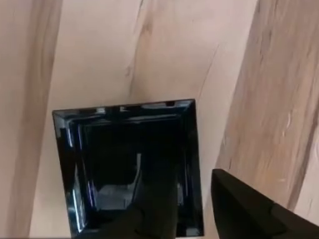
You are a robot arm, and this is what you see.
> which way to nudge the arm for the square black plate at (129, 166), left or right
left
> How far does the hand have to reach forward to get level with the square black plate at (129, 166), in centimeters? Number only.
1.3
